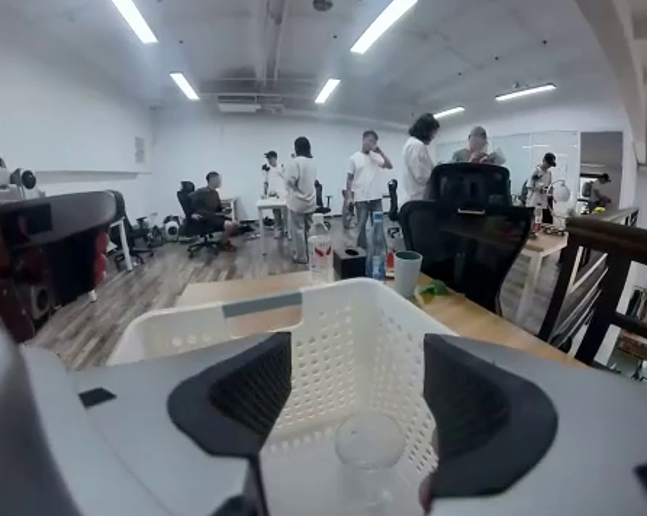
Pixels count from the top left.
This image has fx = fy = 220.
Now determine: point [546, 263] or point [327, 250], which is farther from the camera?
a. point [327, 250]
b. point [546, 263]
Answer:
b
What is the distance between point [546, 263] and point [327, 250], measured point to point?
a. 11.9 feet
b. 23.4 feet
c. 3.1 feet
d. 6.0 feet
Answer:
a
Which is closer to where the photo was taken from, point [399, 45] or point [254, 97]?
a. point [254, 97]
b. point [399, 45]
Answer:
b
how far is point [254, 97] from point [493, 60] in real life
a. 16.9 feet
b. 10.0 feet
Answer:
a
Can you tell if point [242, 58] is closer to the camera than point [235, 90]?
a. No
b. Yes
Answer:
b
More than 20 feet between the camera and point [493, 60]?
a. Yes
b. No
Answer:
b
